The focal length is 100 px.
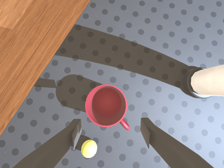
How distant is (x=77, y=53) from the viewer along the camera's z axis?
1.015 feet

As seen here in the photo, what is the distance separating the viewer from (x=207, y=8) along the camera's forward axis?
1.095 feet

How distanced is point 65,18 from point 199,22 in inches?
49.98

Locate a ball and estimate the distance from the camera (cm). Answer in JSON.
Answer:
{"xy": [89, 148], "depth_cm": 24.8}

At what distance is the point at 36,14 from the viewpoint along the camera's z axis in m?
1.15

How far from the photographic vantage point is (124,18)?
32.4 centimetres

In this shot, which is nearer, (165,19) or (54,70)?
(54,70)

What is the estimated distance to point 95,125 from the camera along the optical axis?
0.29m

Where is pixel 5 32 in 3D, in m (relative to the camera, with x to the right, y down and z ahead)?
(-1.156, -0.562, 1.122)

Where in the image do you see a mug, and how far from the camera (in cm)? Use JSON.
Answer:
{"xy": [107, 106], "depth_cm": 29.2}

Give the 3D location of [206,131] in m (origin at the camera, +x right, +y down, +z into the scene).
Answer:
(0.272, 0.135, 0.296)

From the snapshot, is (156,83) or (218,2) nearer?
(156,83)

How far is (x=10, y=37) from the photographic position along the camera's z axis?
3.667ft

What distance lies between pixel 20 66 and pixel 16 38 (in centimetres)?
32.0

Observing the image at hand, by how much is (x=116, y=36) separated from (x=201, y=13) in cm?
28.4

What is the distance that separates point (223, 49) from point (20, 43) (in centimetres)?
158.3

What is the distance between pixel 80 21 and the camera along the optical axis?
319 mm

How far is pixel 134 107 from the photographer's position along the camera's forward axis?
298 mm
